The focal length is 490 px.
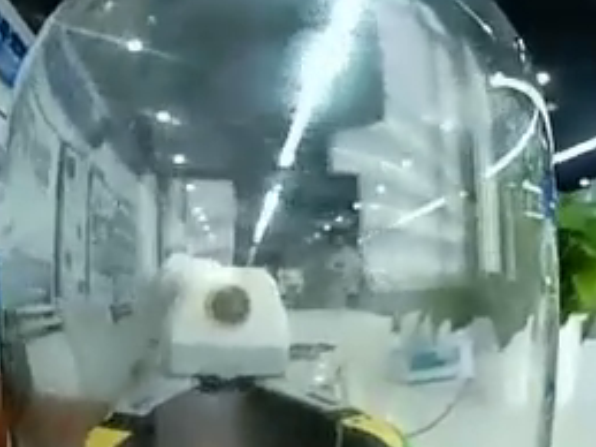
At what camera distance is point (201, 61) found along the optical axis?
3.27 inches

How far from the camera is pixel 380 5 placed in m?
0.088

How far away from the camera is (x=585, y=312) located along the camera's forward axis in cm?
51.4

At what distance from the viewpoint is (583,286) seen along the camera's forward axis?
51.1 cm

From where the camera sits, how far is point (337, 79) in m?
0.084

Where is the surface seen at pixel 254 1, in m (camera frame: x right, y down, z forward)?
(-0.008, -0.042, 0.085)

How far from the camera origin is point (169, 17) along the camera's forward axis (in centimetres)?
8.5

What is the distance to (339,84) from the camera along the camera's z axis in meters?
0.084

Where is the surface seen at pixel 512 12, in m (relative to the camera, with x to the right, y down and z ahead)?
(1.450, -1.464, 2.887)

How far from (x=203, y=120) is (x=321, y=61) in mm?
23

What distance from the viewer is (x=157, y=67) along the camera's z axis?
8.3cm

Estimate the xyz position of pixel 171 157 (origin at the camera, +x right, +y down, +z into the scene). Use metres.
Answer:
(-0.021, -0.011, 0.080)

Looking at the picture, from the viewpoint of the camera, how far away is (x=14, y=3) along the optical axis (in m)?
2.321
